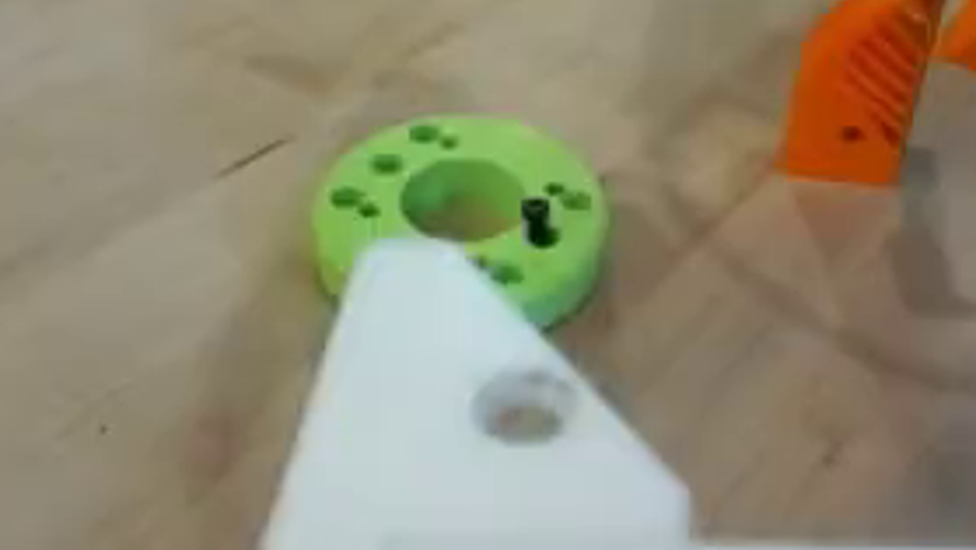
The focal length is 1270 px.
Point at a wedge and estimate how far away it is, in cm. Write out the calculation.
Location: (872, 68)
Edges: (801, 46), (922, 80)
Apparent span = sqrt((922 - 801)**2 + (80 - 46)**2) = 126 px
Actual span ~ 4.2 cm
Depth = focal length * actual span / apparent span = 1270 * 4.2 / 126 = 42.3 cm
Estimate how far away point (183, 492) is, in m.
0.319
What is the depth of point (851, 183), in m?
0.448
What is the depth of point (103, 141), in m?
0.419
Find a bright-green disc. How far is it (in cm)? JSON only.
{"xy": [460, 215], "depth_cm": 40.4}
